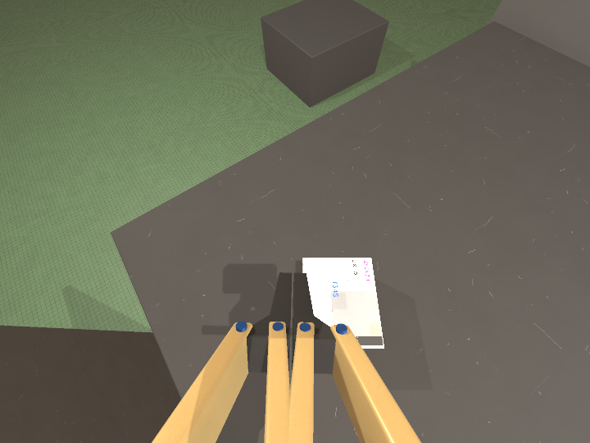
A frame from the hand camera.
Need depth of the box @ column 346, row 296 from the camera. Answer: 0.31 metres
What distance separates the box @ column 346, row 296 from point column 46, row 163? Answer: 1.82 metres
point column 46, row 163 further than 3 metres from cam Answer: no
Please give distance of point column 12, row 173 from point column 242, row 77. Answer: 1.41 metres
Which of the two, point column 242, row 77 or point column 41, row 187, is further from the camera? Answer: point column 242, row 77
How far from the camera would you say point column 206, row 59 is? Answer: 1.74 metres
